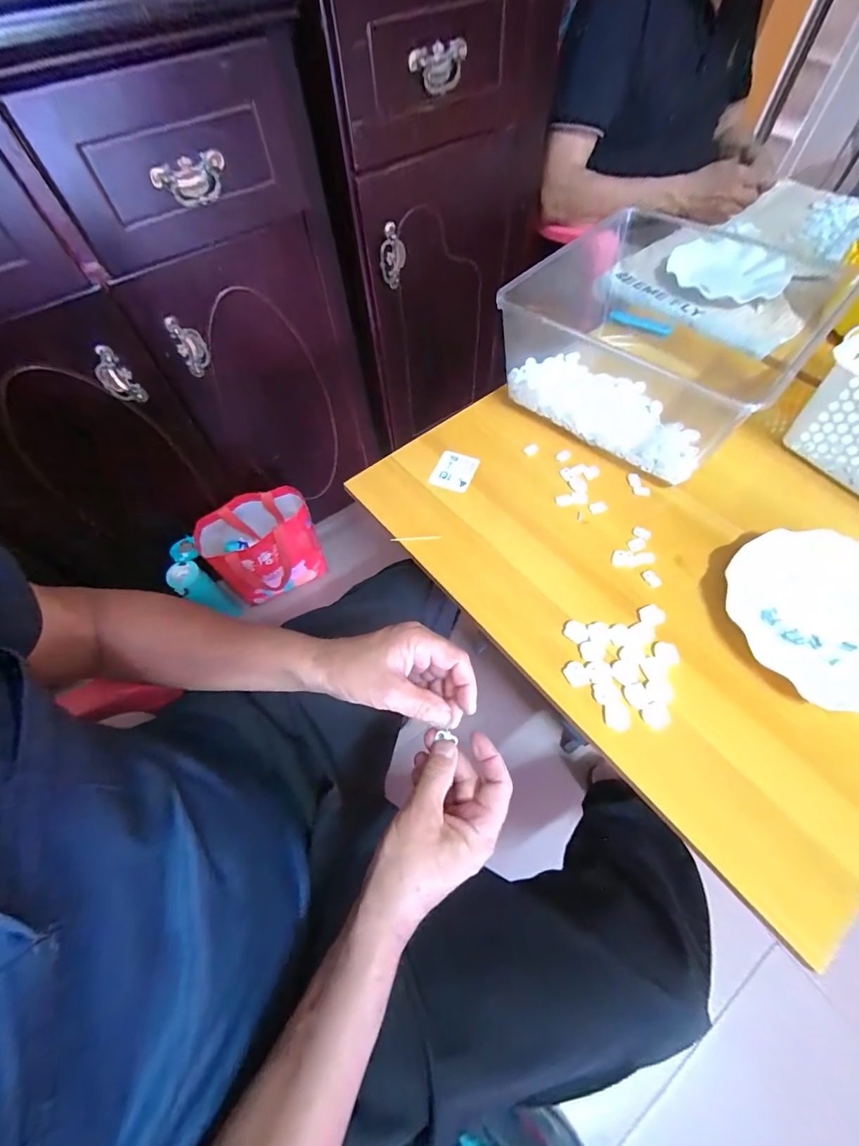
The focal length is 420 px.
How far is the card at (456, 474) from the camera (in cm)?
53.1
